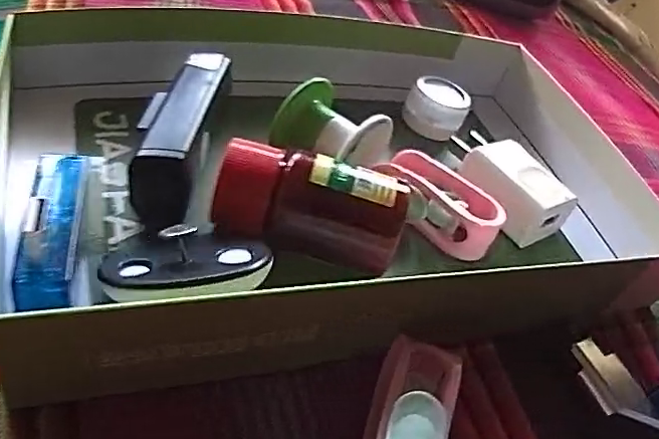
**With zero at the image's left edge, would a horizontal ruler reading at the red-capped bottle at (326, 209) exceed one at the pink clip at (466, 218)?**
no

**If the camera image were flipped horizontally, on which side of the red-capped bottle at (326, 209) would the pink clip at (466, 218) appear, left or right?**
left

